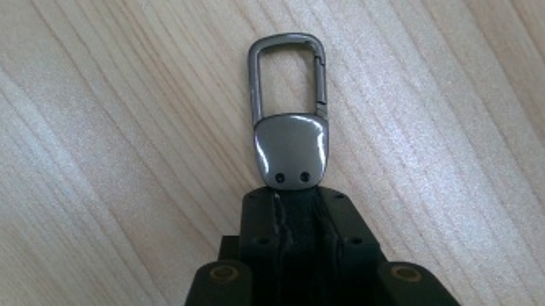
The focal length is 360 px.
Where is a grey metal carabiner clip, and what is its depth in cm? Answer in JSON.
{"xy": [290, 135], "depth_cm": 8.1}
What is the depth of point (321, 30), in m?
0.101
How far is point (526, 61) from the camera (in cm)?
10.1
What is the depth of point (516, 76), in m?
0.102
